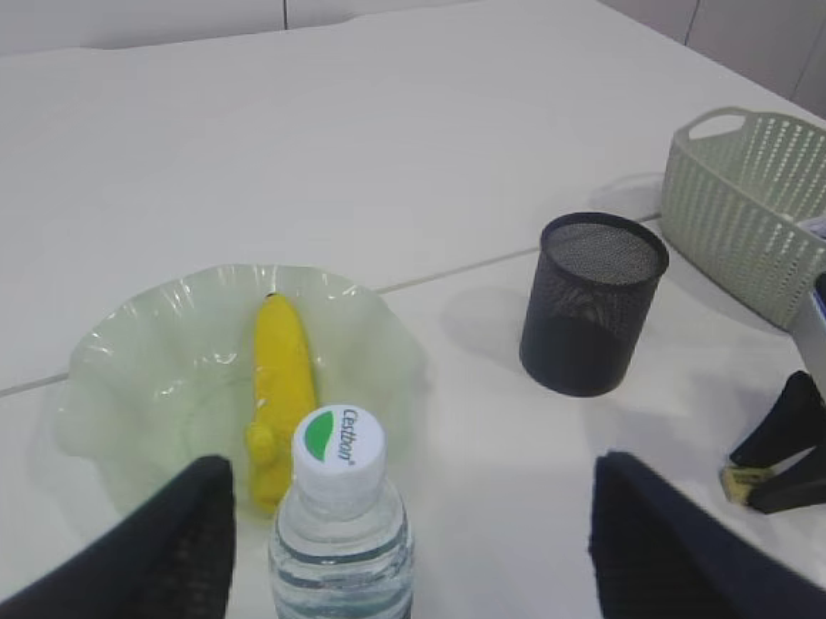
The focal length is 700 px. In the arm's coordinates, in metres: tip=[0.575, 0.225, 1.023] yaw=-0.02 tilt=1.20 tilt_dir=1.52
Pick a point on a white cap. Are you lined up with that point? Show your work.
White cap: pixel (340, 441)
Spot straight below the gripper: below the image
Gap right in the image ≈ -0.017 m
Gap up in the image ≈ 0.081 m
Image right, in the arm's axes = (cos(yaw), sin(yaw)) = (cos(-0.02), sin(-0.02)) = (1.000, -0.020)
Image up, in the arm's axes = (-sin(yaw), cos(yaw)) = (0.020, 1.000)
Move = gap right × image right + gap up × image up = -0.017 × (1.000, -0.020) + 0.081 × (0.020, 1.000) = (-0.015, 0.081) m
Target = tip + move = (0.575, 0.225) + (-0.015, 0.081) = (0.560, 0.306) m
Length of the move = √((-0.015)² + 0.081²) = 0.082 m
Lined up (within 0.02 m)? 0.082 ≥ 0.02, so no
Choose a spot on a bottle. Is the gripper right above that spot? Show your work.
Bottle: pixel (340, 545)
Spot straight below the gripper: below the image
Gap right in the image ≈ -0.014 m
Gap up in the image ≈ 0.066 m
Image right, in the arm's axes = (cos(yaw), sin(yaw)) = (cos(-0.02), sin(-0.02)) = (1.000, -0.020)
Image up, in the arm's axes = (-sin(yaw), cos(yaw)) = (0.020, 1.000)
Move = gap right × image right + gap up × image up = -0.014 × (1.000, -0.020) + 0.066 × (0.020, 1.000) = (-0.013, 0.066) m
Target = tip + move = (0.575, 0.225) + (-0.013, 0.066) = (0.562, 0.291) m
Length of the move = √((-0.013)² + 0.066²) = 0.067 m
Lined up (within 0.02 m)? 0.067 ≥ 0.02, so no
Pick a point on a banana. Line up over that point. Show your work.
Banana: pixel (283, 381)
Spot straight below the gripper: below the image
Gap right in the image ≈ -0.060 m
Gap up in the image ≈ 0.233 m
Image right, in the arm's axes = (cos(yaw), sin(yaw)) = (cos(-0.02), sin(-0.02)) = (1.000, -0.020)
Image up, in the arm's axes = (-sin(yaw), cos(yaw)) = (0.020, 1.000)
Move = gap right × image right + gap up × image up = -0.060 × (1.000, -0.020) + 0.233 × (0.020, 1.000) = (-0.055, 0.234) m
Target = tip + move = (0.575, 0.225) + (-0.055, 0.234) = (0.520, 0.459) m
Length of the move = √((-0.055)² + 0.234²) = 0.240 m
Already lined up (within 0.02 m)? 0.240 ≥ 0.02, so no
